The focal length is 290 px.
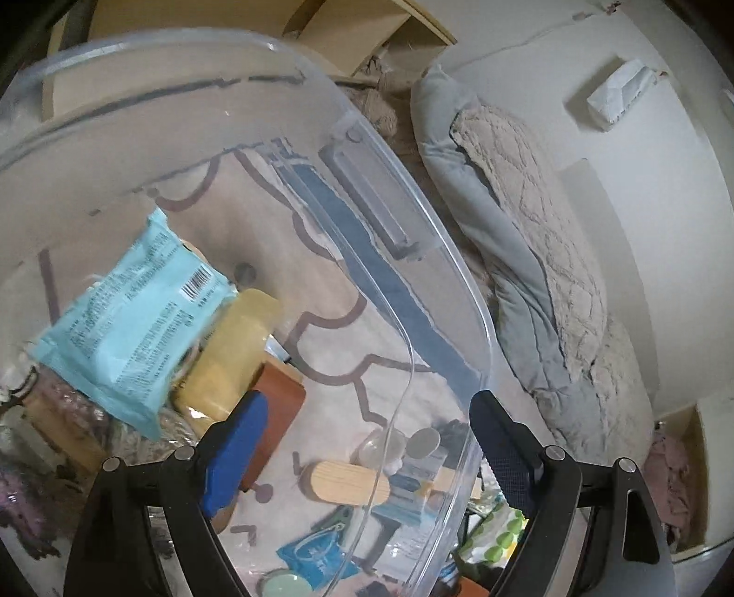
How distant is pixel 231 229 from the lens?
272 mm

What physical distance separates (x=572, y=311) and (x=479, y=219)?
30.9 cm

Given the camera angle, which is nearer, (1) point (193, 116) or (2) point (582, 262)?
(1) point (193, 116)

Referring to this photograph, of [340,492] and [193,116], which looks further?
[193,116]

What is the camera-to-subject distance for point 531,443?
0.07 m

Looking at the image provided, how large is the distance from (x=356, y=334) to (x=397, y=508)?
20.3cm

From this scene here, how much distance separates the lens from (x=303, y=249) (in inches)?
12.43

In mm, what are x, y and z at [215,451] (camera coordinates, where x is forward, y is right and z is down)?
(68, -45, 44)

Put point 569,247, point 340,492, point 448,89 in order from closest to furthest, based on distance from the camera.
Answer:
point 340,492 < point 448,89 < point 569,247

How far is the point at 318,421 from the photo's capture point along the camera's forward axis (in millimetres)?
274

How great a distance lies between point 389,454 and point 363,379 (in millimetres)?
90

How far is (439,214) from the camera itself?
559 millimetres

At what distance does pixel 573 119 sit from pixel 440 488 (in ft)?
3.35

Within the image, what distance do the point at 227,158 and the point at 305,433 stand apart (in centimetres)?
32.0

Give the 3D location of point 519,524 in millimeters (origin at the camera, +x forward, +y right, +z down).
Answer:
(237, 191, 276)

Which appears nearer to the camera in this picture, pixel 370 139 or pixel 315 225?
pixel 370 139

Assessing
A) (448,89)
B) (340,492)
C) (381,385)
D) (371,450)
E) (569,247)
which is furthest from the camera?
(569,247)

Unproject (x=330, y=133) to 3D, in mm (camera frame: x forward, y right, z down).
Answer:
(153, -22, -100)

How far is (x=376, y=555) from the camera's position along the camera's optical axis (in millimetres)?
215

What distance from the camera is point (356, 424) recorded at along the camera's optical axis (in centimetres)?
29.4

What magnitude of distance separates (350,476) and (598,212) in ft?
3.37

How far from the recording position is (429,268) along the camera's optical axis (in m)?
0.18

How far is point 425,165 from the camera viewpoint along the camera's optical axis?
1.645ft
